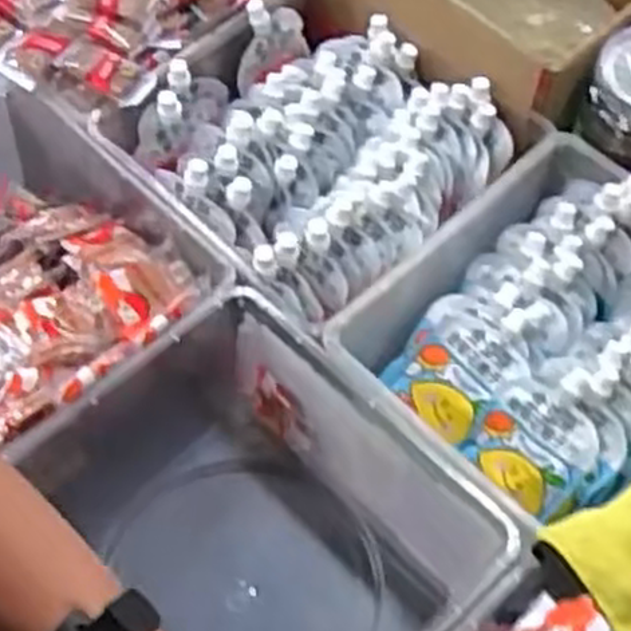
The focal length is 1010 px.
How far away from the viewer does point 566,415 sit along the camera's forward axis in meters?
0.772

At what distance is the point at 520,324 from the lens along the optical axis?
2.661ft

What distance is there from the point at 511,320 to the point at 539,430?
0.092 m

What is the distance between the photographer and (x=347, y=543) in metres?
0.820

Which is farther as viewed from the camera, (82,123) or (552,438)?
(82,123)

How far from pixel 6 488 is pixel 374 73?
1.905 feet

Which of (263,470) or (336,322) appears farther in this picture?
(263,470)

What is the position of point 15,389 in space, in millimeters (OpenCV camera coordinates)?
(-222, 55, 753)

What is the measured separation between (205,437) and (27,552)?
0.389 m

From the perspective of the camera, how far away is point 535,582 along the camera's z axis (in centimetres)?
64.3

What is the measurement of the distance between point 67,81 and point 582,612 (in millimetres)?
601

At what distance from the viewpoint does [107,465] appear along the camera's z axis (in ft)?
2.706

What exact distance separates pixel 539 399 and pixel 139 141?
1.315 feet

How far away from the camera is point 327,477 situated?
837 millimetres

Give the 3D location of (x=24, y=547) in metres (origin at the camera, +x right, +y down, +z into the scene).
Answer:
(-0.130, 0.104, 0.452)

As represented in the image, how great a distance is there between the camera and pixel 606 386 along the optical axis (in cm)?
76.1

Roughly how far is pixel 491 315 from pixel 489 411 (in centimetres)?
7.8

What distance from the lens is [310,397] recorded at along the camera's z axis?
0.825m

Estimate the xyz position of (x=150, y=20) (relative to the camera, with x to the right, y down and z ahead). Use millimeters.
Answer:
(-142, -254, 887)

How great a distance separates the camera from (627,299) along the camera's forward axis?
82.7cm
